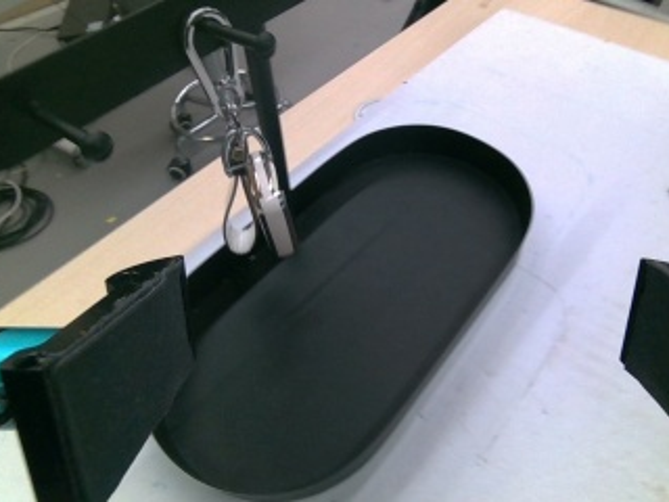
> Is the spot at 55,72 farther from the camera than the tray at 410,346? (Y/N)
N
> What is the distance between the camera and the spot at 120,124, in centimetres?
152.8
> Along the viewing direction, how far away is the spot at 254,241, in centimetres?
29.8
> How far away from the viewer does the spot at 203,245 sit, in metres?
0.352
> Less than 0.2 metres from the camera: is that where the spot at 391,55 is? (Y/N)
N
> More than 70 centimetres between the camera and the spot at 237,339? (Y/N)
N
